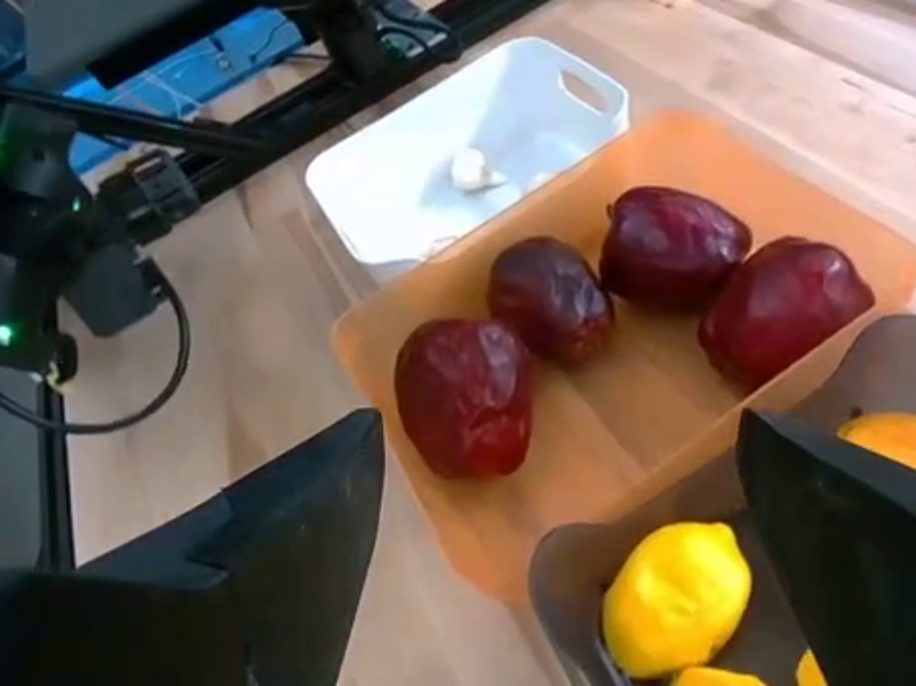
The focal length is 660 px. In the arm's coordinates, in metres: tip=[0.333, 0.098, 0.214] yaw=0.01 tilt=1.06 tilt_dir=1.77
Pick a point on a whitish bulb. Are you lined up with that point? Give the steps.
Whitish bulb: pixel (475, 178)
Going straight down, the gripper lands at: (692, 658)
Gap right in the image ≈ -0.109 m
Gap up in the image ≈ 0.335 m
Image right, in the arm's axes = (cos(yaw), sin(yaw)) = (cos(0.01), sin(0.01)) = (1.000, 0.010)
Image up, in the arm's axes = (-sin(yaw), cos(yaw)) = (-0.010, 1.000)
Move = gap right × image right + gap up × image up = -0.109 × (1.000, 0.010) + 0.335 × (-0.010, 1.000) = (-0.112, 0.334) m
New position = tip + move = (0.333, 0.098) + (-0.112, 0.334) = (0.221, 0.432) m
Distance to move = √((-0.112)² + 0.334²) = 0.352 m
Lined up (within 0.02 m)? 0.352 ≥ 0.02, so no
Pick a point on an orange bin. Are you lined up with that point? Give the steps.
Orange bin: pixel (636, 412)
Going straight down, the gripper lands at: (692, 658)
Gap right in the image ≈ -0.014 m
Gap up in the image ≈ 0.133 m
Image right, in the arm's axes = (cos(yaw), sin(yaw)) = (cos(0.01), sin(0.01)) = (1.000, 0.010)
Image up, in the arm's axes = (-sin(yaw), cos(yaw)) = (-0.010, 1.000)
Move = gap right × image right + gap up × image up = -0.014 × (1.000, 0.010) + 0.133 × (-0.010, 1.000) = (-0.015, 0.133) m
New position = tip + move = (0.333, 0.098) + (-0.015, 0.133) = (0.318, 0.231) m
Distance to move = √((-0.015)² + 0.133²) = 0.134 m
Lined up (within 0.02 m)? 0.134 ≥ 0.02, so no
